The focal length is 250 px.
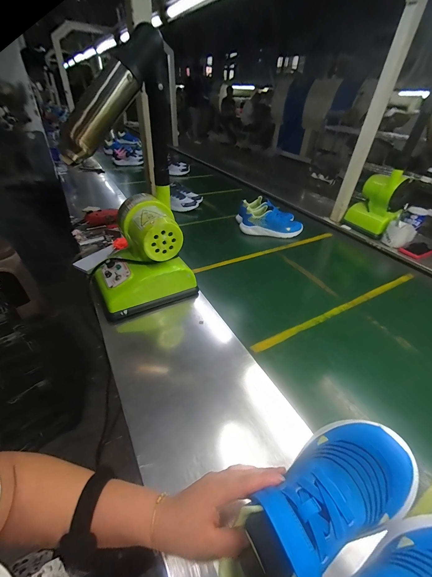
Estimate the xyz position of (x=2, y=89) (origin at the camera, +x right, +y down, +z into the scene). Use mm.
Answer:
(-948, -879, 1107)

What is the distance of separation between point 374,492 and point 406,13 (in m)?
1.19

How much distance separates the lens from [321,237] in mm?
1067

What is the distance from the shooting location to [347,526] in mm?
214

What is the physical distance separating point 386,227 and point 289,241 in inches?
14.32

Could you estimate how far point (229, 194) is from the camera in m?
1.43

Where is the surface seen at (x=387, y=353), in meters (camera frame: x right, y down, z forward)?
(0.419, 0.159, 0.612)

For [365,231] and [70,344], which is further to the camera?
[70,344]

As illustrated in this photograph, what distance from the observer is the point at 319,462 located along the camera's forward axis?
253mm

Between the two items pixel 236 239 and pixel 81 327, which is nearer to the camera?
pixel 236 239

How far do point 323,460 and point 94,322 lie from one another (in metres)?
1.55

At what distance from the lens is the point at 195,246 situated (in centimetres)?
96.4

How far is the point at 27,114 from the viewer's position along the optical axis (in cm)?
117.7

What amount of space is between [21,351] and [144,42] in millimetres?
1212

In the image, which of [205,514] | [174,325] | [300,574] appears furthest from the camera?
[174,325]

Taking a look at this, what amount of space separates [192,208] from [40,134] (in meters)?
0.82

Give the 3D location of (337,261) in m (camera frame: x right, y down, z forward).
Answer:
(0.553, -0.122, 1.138)

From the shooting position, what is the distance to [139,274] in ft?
1.95

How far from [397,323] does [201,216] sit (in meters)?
0.94

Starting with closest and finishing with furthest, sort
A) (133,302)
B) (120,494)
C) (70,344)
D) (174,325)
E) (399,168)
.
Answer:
(120,494)
(133,302)
(174,325)
(399,168)
(70,344)

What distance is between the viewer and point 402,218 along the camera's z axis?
0.96 meters

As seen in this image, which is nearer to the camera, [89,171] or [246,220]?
[246,220]

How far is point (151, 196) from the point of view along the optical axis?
1.961ft
